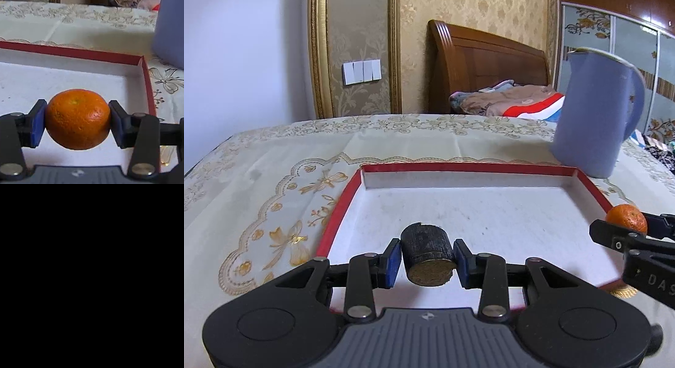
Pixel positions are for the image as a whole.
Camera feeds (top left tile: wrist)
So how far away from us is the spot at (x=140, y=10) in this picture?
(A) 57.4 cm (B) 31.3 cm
A
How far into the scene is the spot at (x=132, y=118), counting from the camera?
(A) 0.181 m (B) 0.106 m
B
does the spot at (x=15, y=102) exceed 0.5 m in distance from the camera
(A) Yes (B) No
B
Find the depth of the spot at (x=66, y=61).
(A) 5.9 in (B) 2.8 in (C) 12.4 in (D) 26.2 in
C
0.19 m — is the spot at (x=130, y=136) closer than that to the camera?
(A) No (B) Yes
B
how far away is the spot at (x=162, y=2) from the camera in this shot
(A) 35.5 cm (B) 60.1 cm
A
